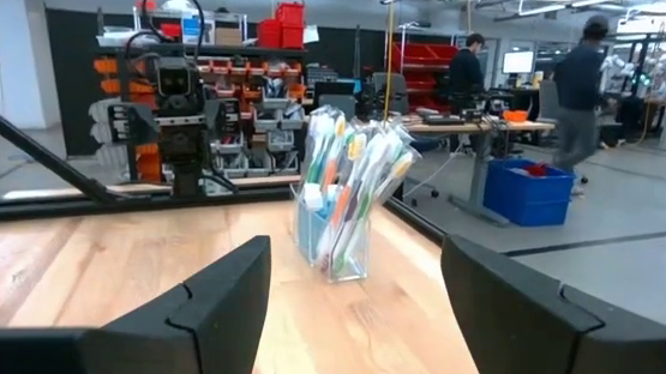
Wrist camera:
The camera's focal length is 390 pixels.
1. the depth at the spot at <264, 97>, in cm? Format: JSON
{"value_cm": 226.1}
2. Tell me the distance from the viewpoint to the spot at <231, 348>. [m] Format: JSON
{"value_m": 0.073}
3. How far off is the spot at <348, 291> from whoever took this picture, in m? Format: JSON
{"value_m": 0.462}
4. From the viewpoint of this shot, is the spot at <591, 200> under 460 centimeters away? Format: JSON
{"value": true}
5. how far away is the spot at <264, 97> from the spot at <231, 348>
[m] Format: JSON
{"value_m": 2.291}
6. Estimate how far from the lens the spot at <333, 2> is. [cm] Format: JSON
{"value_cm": 514.4}
